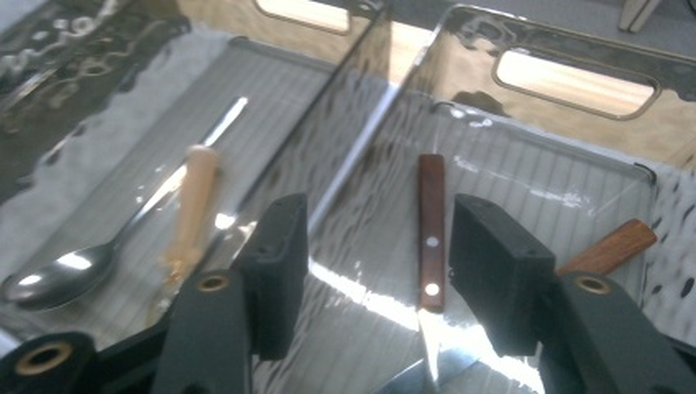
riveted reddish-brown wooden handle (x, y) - <430, 230>
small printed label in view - False
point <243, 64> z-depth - 29.9 centimeters
